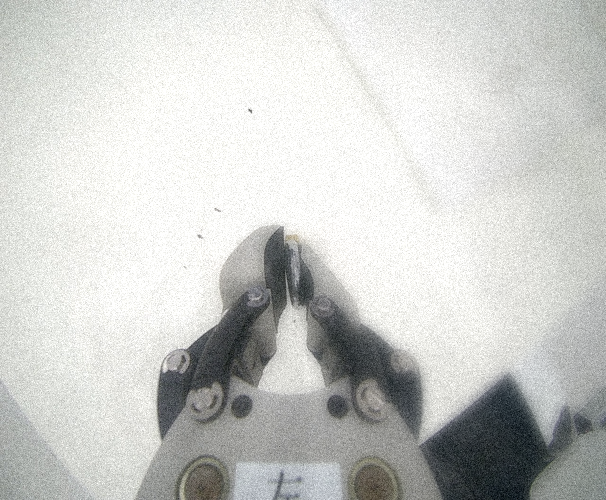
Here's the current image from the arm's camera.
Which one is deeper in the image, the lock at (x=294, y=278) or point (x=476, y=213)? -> Of point (x=476, y=213) and the lock at (x=294, y=278), the one farther from the camera is point (x=476, y=213).
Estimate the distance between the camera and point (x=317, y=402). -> The distance between the lens and point (x=317, y=402) is 2.7 inches.
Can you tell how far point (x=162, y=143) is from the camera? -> The distance from the camera to point (x=162, y=143) is 6.5 inches.
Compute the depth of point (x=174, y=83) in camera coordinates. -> The camera depth at point (x=174, y=83) is 6.5 inches.
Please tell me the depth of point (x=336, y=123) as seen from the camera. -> Along the camera's viewing axis, point (x=336, y=123) is 6.8 inches out.
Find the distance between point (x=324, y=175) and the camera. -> The camera depth at point (x=324, y=175) is 6.9 inches.
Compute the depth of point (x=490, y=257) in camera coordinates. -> Point (x=490, y=257) has a depth from the camera of 7.3 inches.
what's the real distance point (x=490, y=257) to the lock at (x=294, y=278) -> Measured in 3D, the distance from point (x=490, y=257) to the lock at (x=294, y=278) is 7.1 inches.
